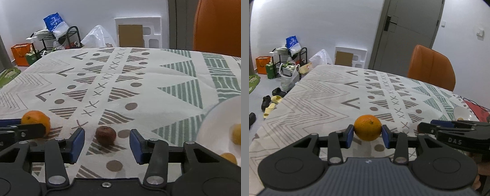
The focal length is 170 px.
In the depth comparison of the white plate at (x=213, y=121) and point (x=173, y=92), the closer one is the white plate at (x=213, y=121).
In the depth comparison of point (x=214, y=47) and the yellow-green fruit at (x=240, y=133), the closer one is the yellow-green fruit at (x=240, y=133).
In the depth comparison of the small dark brown fruit at (x=105, y=135) and point (x=6, y=7), the closer one is the small dark brown fruit at (x=105, y=135).
In the depth comparison of point (x=121, y=104) and point (x=159, y=19), the closer one is point (x=121, y=104).
In the depth comparison of point (x=83, y=71) and point (x=67, y=1), the closer one is point (x=83, y=71).
distance from the white plate at (x=213, y=121) to the yellow-green fruit at (x=240, y=133) is roughly 1.6 inches
